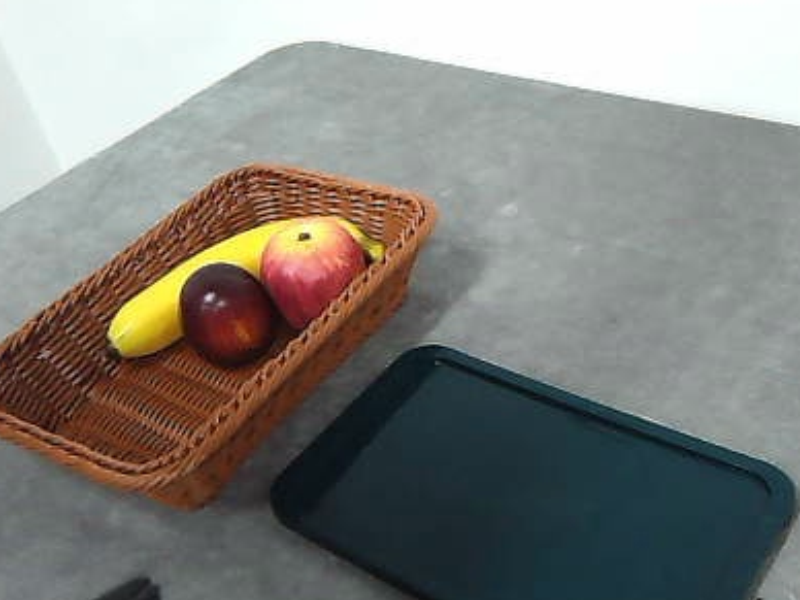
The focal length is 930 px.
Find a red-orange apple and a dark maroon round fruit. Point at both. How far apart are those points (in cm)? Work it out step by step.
Red-orange apple: pixel (310, 262), depth ≈ 59.5 cm
Dark maroon round fruit: pixel (227, 310), depth ≈ 59.0 cm
Gap in the image plane ≈ 6.0 cm
Depth gap = 59.5 - 59.0 = 0.5 cm
Distance = √(gap in the image plane² + depth gap²) = √(6.0² + 0.5²) = 6.0 cm
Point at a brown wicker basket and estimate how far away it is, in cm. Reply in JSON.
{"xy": [79, 415], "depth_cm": 60.5}
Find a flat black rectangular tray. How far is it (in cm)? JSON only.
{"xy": [532, 516], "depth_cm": 50.9}
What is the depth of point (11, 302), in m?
0.73
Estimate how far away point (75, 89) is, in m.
1.34
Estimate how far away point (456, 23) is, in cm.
91.3
